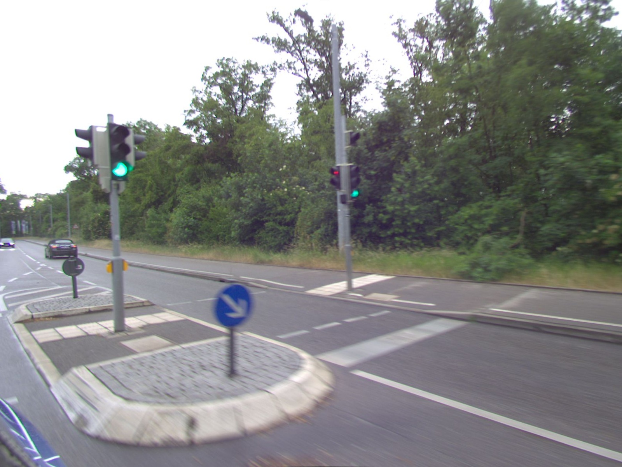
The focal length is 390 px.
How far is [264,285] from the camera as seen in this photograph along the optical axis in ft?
38.0

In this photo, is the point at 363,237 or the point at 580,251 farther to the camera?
the point at 363,237

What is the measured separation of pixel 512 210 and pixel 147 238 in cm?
3164

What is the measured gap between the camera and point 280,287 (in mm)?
11205

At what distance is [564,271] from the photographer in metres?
8.80

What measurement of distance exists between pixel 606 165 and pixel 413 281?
6950mm

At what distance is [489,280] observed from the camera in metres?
9.45

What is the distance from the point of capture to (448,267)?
35.5 feet

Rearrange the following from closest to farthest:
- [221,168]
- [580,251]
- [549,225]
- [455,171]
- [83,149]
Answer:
[83,149]
[580,251]
[549,225]
[455,171]
[221,168]

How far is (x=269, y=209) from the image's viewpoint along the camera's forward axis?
20.9 metres

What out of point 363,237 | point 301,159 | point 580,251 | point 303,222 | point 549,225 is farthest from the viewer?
point 301,159

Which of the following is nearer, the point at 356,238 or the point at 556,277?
the point at 556,277

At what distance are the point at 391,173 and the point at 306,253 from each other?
5112 millimetres

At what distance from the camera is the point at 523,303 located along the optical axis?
7213mm

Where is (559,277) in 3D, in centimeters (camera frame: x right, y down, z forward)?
(572, 99, 869)

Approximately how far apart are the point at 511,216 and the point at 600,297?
6.42 metres

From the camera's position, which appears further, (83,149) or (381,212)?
(381,212)

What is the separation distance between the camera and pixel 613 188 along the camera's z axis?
997 centimetres

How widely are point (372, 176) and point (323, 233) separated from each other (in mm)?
3094

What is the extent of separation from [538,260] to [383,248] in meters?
6.39

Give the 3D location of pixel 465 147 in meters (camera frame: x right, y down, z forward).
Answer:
(5.84, -3.16, 14.45)

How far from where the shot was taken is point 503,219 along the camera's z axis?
12.8 m

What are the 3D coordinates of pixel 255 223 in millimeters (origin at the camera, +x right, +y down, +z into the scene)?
(-2935, -496, 20543)
